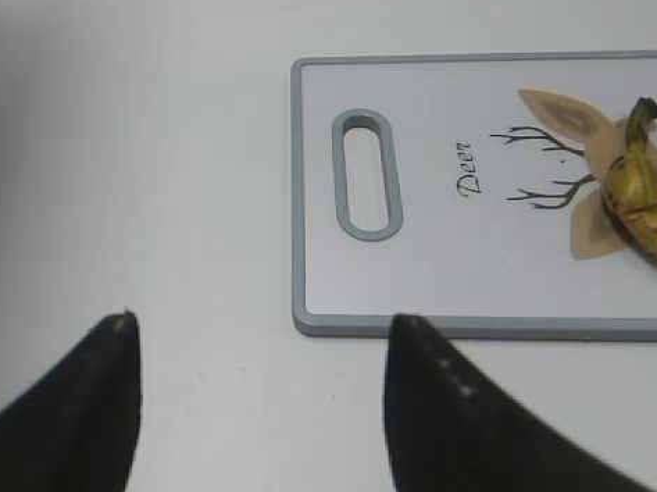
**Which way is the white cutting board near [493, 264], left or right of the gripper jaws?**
right

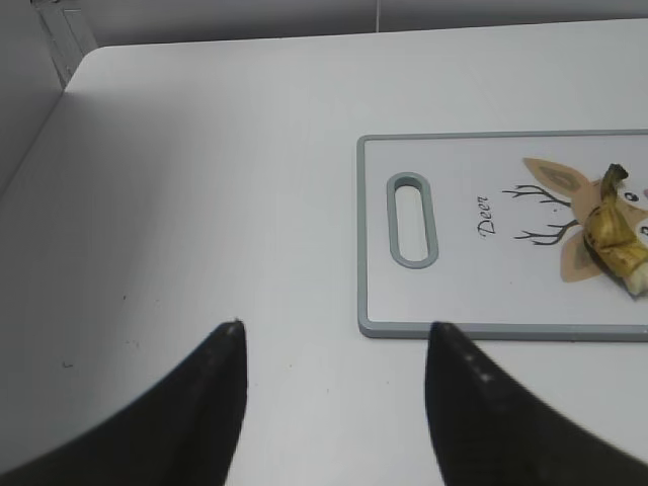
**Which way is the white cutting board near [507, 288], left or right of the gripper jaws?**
right

